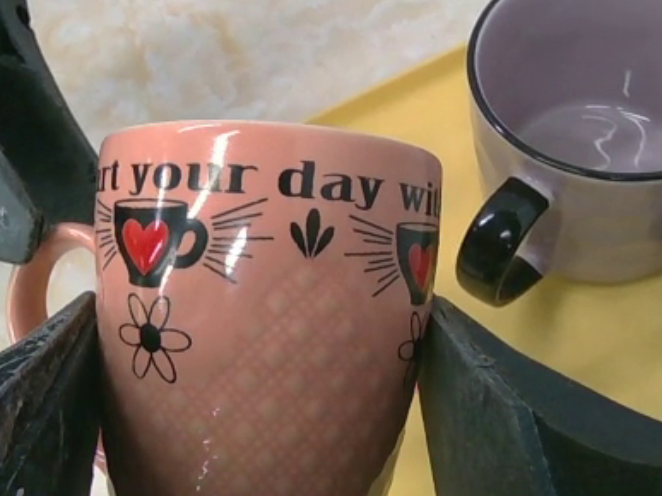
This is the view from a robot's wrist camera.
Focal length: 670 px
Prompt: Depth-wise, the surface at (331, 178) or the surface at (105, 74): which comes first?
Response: The surface at (331, 178).

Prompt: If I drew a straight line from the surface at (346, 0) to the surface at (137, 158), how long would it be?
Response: 10.7 inches.

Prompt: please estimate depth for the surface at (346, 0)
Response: 13.9 inches.

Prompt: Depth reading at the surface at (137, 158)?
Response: 4.4 inches.

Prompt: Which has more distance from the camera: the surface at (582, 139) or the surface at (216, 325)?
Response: The surface at (582, 139).

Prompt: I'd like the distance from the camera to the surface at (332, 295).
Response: 4.3 inches.

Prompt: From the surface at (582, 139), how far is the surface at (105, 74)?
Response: 10.0 inches.

